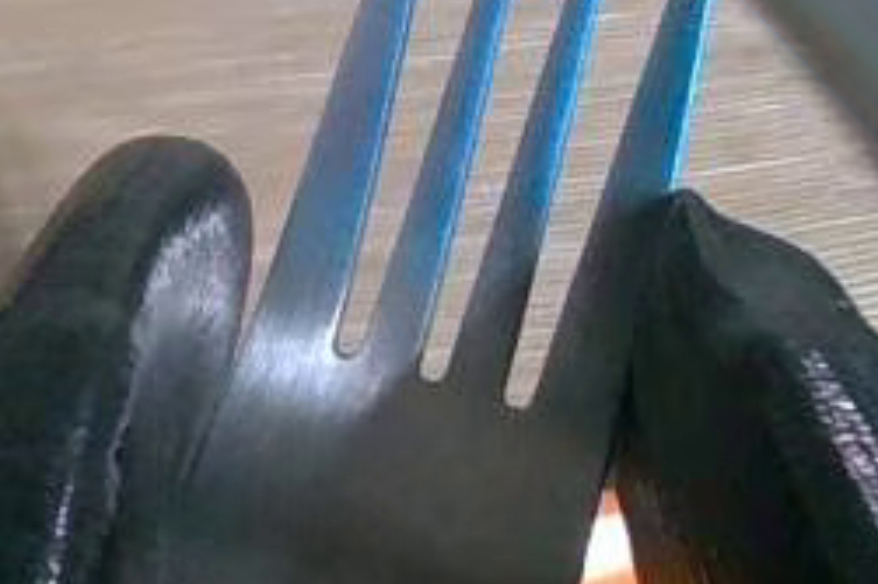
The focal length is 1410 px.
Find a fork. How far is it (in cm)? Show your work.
Location: (383, 543)
Edge pixels: (237, 370), (605, 469)
Size in pixels = sqrt((605 - 237)**2 + (469 - 370)**2) = 381 px
Physical size ~ 2.7 cm
Depth = focal length * physical size / size in pixels = 1410 * 2.7 / 381 = 10.0 cm
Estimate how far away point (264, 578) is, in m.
0.092
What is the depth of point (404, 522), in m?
0.094
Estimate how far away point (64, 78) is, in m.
0.193
